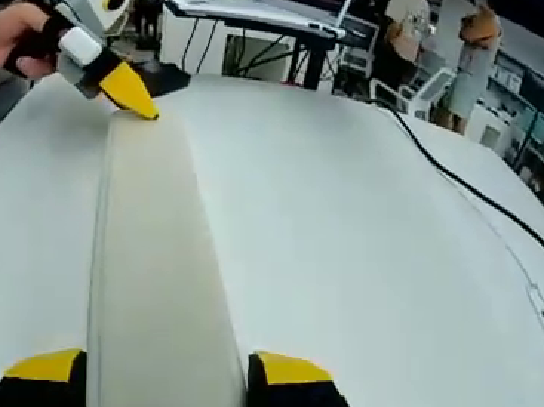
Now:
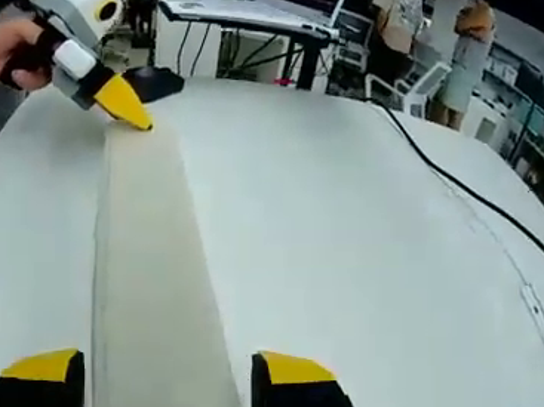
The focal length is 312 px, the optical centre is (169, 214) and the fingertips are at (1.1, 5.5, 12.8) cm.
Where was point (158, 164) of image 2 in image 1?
[165, 154]
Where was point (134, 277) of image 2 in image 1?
[137, 272]
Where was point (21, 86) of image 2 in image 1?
[26, 74]
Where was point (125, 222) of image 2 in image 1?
[128, 209]
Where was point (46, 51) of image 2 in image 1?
[52, 38]
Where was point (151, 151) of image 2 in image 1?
[157, 141]
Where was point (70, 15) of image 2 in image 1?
[78, 3]
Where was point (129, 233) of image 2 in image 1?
[133, 224]
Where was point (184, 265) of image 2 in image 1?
[190, 255]
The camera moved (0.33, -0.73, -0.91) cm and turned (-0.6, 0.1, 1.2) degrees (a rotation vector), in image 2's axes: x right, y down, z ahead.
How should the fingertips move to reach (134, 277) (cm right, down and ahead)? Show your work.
Same point in image 1: (137, 272)
Lens distortion: small
Corrected for the turn = (137, 272) rotated by (0.6, -0.1, -1.2) degrees = (138, 269)
Parallax in y = 269 - 277 = -8 px, too small to triangulate
Depth ≈ 13.7 cm
Right of the camera = (x - centre x) * depth / focal length = (134 - 169) * 13.7 / 312 = -1.5 cm
Down from the camera = (y - centre y) * depth / focal length = (277 - 214) * 13.7 / 312 = 2.8 cm
Offset = (right, down, depth) - fingertips = (-1.5, 2.8, 13.7) - (1.1, 5.5, 12.8) = (-2.6, -2.7, 0.9) cm
Between the fingers? no
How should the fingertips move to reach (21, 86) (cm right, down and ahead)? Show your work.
Same point in image 1: (26, 74)
Lens distortion: too large to triangulate
Depth ≈ 25.7 cm
Right of the camera ≈ -14.2 cm
Down from the camera ≈ -12.3 cm
Offset = (right, down, depth) - fingertips = (-14.2, -12.3, 25.7) - (1.1, 5.5, 12.8) = (-15.3, -17.8, 12.9) cm
Between the fingers? no
